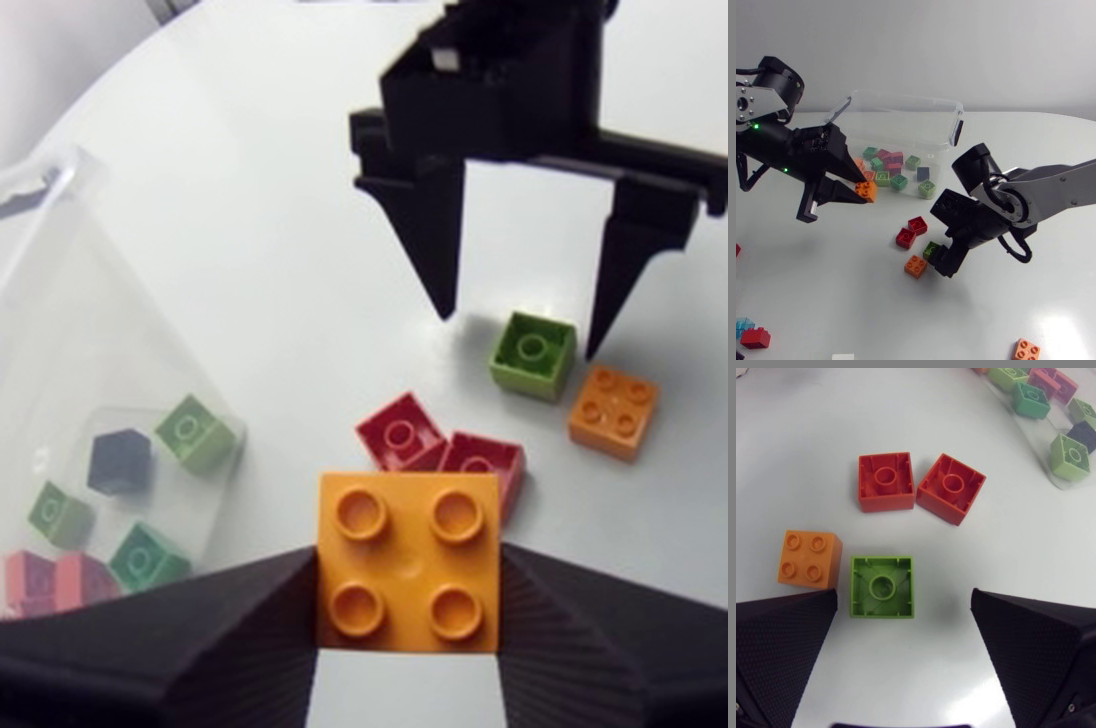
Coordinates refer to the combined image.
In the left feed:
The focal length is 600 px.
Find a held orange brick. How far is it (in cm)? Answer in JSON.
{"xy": [409, 552], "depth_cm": 9.6}
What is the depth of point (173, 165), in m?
0.485
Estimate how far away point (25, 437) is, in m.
0.170
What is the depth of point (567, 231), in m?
0.319
